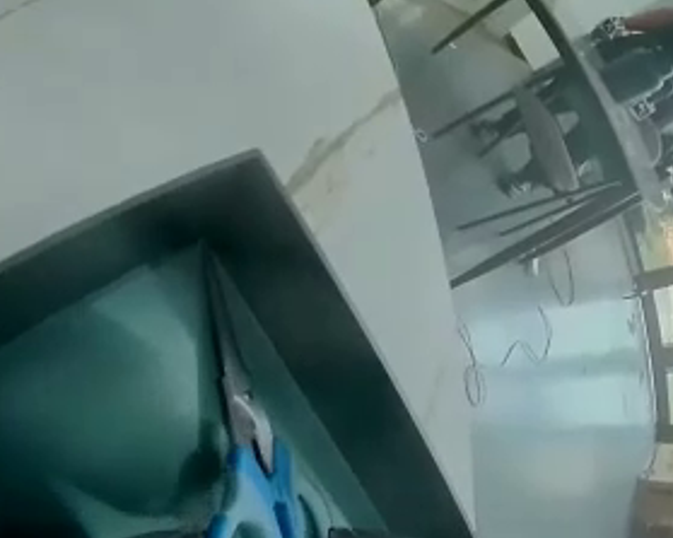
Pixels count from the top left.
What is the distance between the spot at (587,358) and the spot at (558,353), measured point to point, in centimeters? 75 cm or so.
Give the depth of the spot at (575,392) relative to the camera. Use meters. Depth: 2.57 m.
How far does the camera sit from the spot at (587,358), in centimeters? Roughly 294 cm from the viewpoint.
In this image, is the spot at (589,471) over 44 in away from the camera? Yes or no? yes
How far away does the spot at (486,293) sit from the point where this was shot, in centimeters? 198 cm, roughly.
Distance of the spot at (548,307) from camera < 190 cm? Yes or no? no
